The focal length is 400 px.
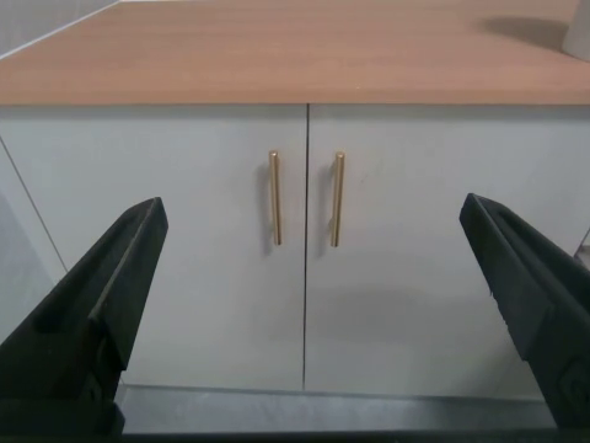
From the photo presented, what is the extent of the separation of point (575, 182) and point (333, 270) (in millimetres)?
353

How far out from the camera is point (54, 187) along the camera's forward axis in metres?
0.560

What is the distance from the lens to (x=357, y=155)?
1.684 ft

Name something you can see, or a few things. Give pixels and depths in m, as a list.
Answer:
- cabinet doors (202, 283): 0.678 m

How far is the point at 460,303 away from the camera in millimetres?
692

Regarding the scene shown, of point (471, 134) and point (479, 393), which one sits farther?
point (479, 393)

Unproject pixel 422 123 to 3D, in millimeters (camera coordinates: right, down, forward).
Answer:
(151, -116, 482)

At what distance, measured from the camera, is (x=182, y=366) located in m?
0.854

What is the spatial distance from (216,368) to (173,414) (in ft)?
0.743

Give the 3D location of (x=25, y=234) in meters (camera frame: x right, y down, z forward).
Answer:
(-0.425, 0.020, 0.619)

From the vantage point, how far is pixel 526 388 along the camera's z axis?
863 millimetres

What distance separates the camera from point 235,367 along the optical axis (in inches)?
33.46

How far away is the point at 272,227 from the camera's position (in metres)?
0.594

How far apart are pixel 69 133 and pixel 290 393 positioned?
782 mm

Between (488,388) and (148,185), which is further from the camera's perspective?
(488,388)

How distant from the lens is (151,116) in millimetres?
485

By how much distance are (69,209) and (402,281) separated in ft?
1.731

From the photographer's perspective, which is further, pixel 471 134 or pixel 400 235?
pixel 400 235
